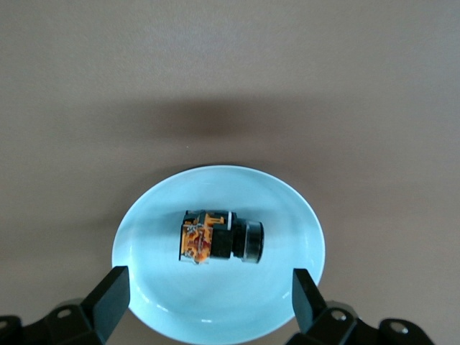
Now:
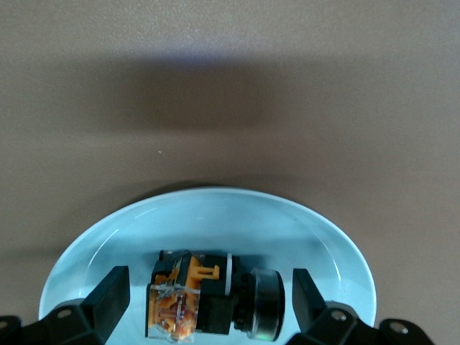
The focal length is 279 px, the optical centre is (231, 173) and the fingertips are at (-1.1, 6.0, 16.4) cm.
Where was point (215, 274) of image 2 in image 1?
[221, 221]
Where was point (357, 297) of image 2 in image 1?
[312, 244]
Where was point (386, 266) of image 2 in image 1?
[330, 223]
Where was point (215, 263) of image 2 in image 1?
[221, 215]
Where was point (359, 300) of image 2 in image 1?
[312, 245]
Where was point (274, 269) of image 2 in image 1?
[258, 220]
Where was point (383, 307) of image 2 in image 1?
[329, 252]
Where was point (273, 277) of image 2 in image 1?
[257, 225]
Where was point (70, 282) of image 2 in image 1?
[129, 232]
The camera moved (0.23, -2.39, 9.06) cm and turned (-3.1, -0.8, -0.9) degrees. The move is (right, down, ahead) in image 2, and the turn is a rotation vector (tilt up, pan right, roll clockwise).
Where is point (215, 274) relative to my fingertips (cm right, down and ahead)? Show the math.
In image 1: (221, 221)
Lens distortion: small
With the camera's turn undone = (221, 221) rotated by (3.1, 0.8, 0.9) degrees = (224, 205)
Parallax in y = 205 − 274 = -69 px
Pixels from centre = 205 − 173 = 32 px
Depth = (focal length × move down − pixels from centre × move ahead) ÷ parallax = (279 × (-2.39) − 32 × 9.06) ÷ (-69) = (-666.81 − 289.92) ÷ (-69) = -956.73 ÷ (-69) = 13.9 cm
Right of the camera = (x − centre x) × depth ÷ focal length = (215 − 231) × 13.9 ÷ 279 = -0.8 cm
Down from the camera = (y − centre y) × depth ÷ focal length = (274 − 173) × 13.9 ÷ 279 = 5.0 cm
Offset = (right, down, depth) − fingertips = (-0.8, 5.0, 13.9) − (-1.1, 6.0, 16.4) = (0.3, -1.0, -2.5) cm
If I closed now, would that point be between the fingertips? maybe
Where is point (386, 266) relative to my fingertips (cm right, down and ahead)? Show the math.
In image 1: (330, 223)
Lens distortion: small
With the camera's turn undone = (330, 223) rotated by (3.1, 0.8, 0.9) degrees = (333, 209)
Parallax in y = 209 − 266 = -57 px
Pixels from centre = 209 − 173 = 36 px
Depth = (focal length × move down − pixels from centre × move ahead) ÷ parallax = (279 × (-2.39) − 36 × 9.06) ÷ (-57) = (-666.81 − 326.16) ÷ (-57) = -992.97 ÷ (-57) = 17.4 cm
Right of the camera = (x − centre x) × depth ÷ focal length = (386 − 231) × 17.4 ÷ 279 = 9.7 cm
Down from the camera = (y − centre y) × depth ÷ focal length = (266 − 173) × 17.4 ÷ 279 = 5.8 cm
Offset = (right, down, depth) − fingertips = (9.7, 5.8, 17.4) − (-1.1, 6.0, 16.4) = (10.8, -0.2, 1.0) cm
If I closed now, would that point be between the fingertips? no
